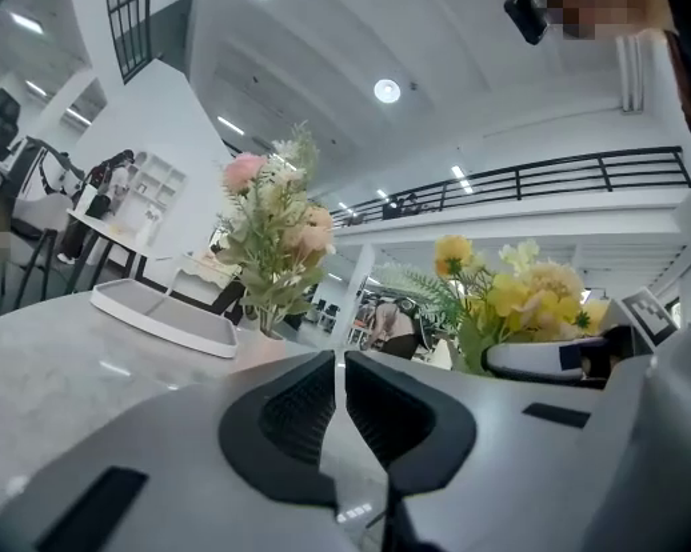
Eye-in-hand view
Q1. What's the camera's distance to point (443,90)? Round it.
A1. roughly 2.7 meters

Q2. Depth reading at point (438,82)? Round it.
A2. roughly 2.6 meters

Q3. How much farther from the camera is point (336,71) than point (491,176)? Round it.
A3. roughly 0.4 meters

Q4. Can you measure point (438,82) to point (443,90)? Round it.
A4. roughly 0.2 meters

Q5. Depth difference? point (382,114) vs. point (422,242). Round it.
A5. roughly 0.5 meters

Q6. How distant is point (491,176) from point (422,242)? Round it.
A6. roughly 1.6 meters

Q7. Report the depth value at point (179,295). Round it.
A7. roughly 2.6 meters

